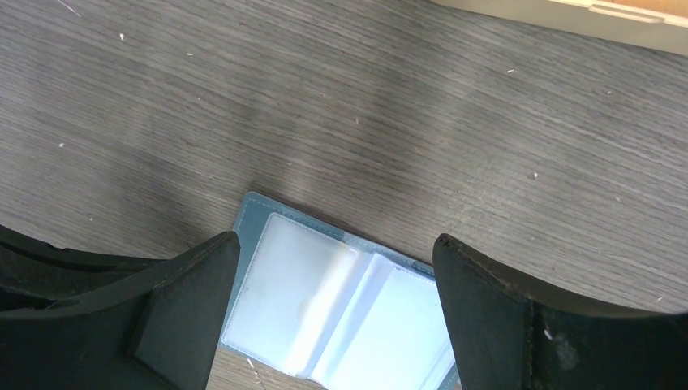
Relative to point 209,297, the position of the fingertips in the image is higher.
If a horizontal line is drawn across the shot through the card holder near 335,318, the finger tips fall above it.
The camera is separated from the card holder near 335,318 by 21 centimetres.
